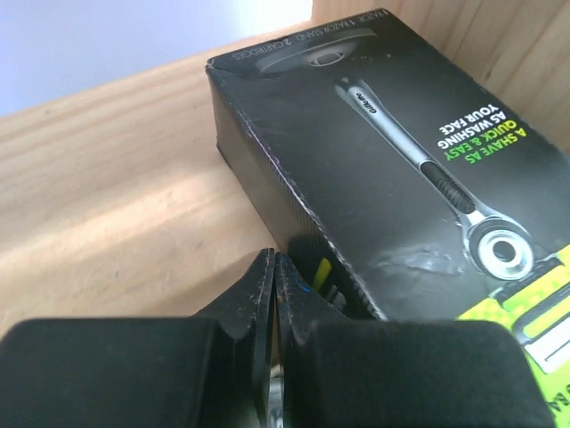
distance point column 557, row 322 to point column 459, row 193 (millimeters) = 46
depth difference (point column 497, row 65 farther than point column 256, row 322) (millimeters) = 89
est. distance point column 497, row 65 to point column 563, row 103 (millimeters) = 34
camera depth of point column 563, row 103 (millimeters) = 148
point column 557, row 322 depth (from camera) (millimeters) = 96
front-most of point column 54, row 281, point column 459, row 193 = point column 459, row 193
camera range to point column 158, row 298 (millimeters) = 157
